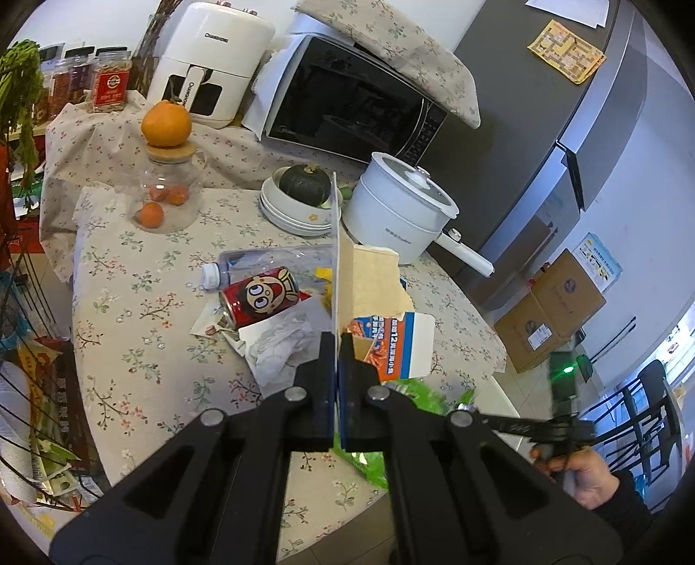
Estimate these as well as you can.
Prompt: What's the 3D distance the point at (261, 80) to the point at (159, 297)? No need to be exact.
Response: roughly 0.52 meters

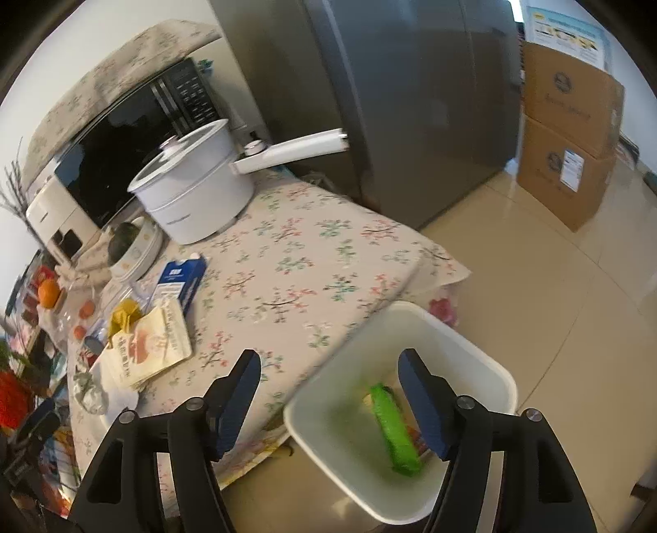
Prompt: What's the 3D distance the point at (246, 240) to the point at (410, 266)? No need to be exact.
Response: roughly 0.27 meters

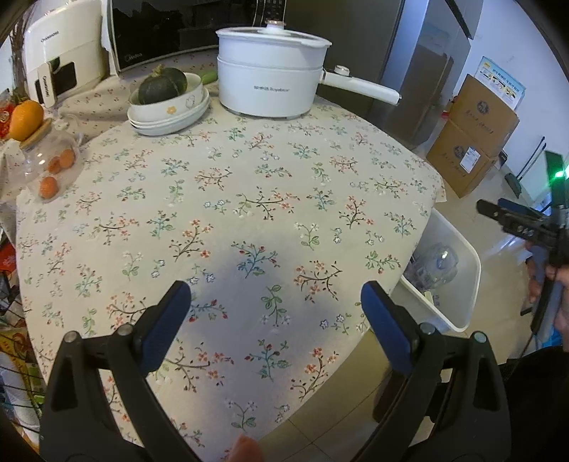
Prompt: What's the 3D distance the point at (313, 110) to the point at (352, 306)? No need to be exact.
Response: roughly 0.44 meters

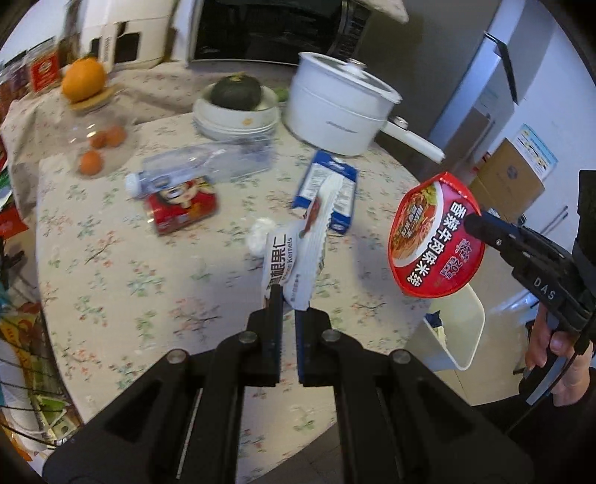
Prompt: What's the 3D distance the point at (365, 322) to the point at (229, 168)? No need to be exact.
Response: roughly 0.29 meters

